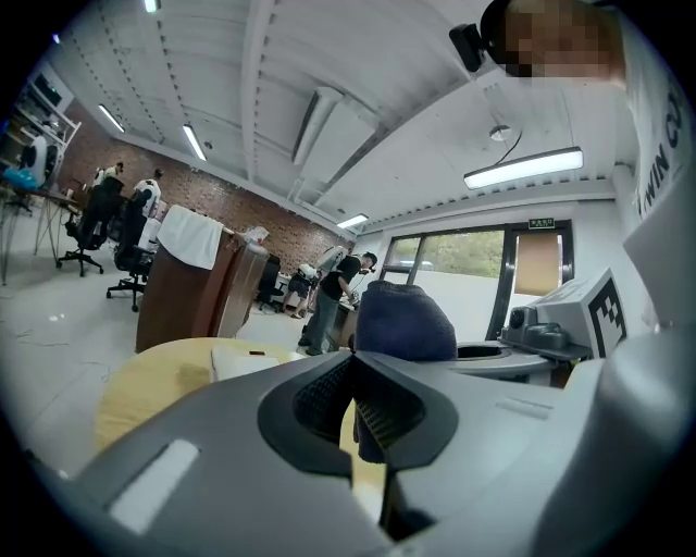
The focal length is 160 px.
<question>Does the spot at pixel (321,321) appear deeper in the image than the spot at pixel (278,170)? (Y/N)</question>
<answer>N</answer>
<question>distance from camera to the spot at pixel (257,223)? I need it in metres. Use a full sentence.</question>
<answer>Looking through the camera, the spot at pixel (257,223) is about 3.68m away.</answer>
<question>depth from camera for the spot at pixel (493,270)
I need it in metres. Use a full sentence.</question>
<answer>The estimated depth of the spot at pixel (493,270) from the camera is 1.97m.</answer>
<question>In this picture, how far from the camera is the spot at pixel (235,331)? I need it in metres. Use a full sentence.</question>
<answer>By my estimate, the spot at pixel (235,331) is 1.33m from the camera.</answer>
